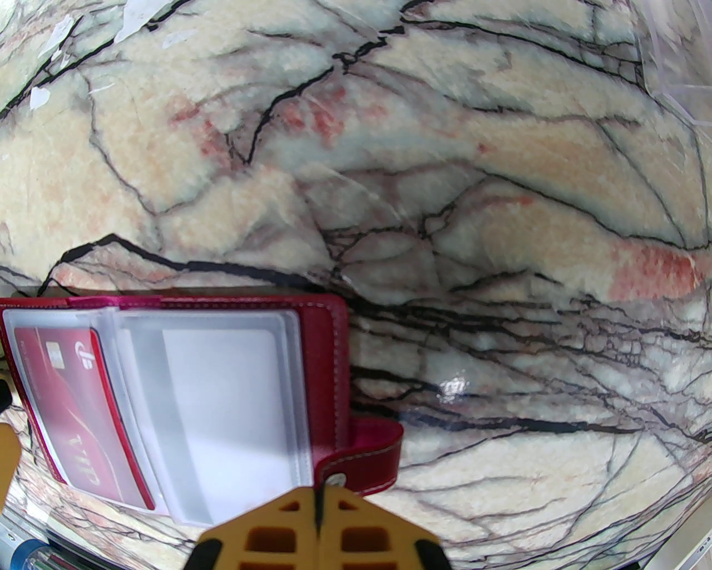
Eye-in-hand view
Prompt: Please report the left/right offset of the red credit card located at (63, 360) from the gripper. No need to be exact. Reply in plain English.
Response: Around 10 cm left.

Prompt: Right or left: which way to slide the gripper toward the card holder located at (201, 408)? Reply in plain English.
Response: It's left for the card holder located at (201, 408).

Prompt: what's the forward distance to the red credit card from the fingertips along the gripper's pointing direction
No need to be exact. Reply in plain English.
Response: 3 cm or so.

